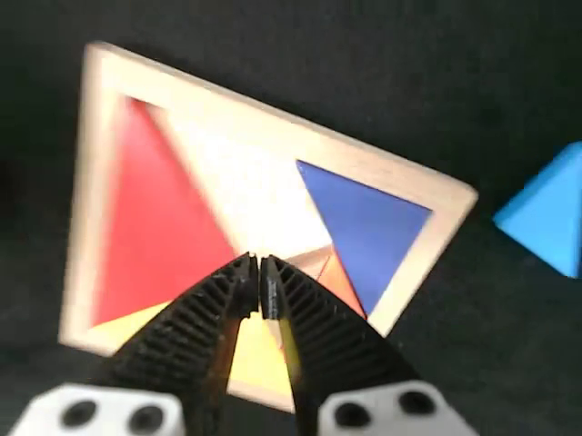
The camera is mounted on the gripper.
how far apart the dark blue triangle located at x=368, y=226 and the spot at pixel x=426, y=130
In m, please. That's roughly 0.038 m.
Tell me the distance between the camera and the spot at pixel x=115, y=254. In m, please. Roughly 0.162 m.
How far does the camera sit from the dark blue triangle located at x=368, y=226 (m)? About 0.147 m from the camera.
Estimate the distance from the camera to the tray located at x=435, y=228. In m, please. Somewhere near 0.146 m.
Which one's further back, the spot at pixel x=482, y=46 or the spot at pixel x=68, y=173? The spot at pixel x=68, y=173 is more distant.
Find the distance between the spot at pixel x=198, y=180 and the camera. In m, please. Its depth is about 0.146 m.
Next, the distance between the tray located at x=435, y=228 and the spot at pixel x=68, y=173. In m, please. Approximately 0.133 m.
